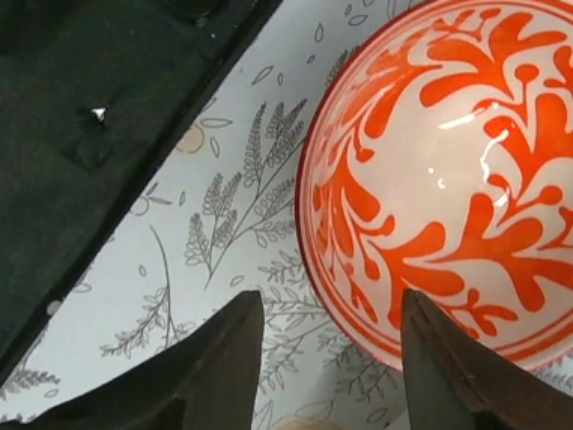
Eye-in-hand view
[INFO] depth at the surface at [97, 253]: 8.4 inches
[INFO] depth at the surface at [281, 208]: 8.6 inches
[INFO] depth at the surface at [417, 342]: 4.6 inches
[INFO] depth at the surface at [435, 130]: 8.1 inches
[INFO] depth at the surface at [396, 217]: 8.1 inches
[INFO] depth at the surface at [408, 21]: 6.0 inches
